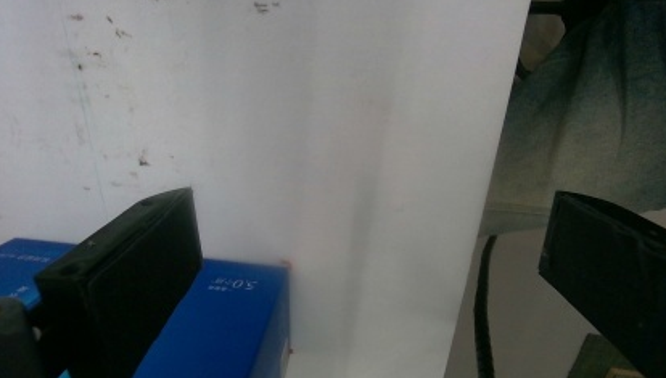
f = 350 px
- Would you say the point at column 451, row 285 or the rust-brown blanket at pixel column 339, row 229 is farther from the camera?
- Not visible.
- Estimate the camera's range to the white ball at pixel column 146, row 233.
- Not in the image.
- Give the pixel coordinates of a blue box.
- column 227, row 317
